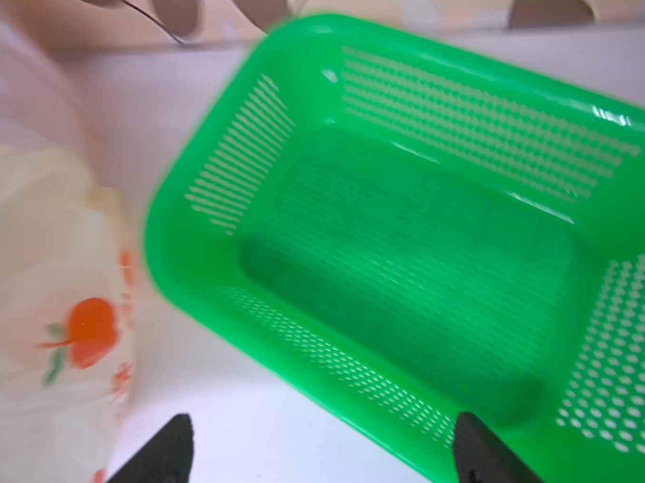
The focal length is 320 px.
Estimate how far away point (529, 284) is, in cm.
28.2
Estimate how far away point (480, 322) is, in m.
0.281
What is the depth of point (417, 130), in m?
0.318
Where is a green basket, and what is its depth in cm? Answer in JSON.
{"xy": [452, 235], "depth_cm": 30.8}
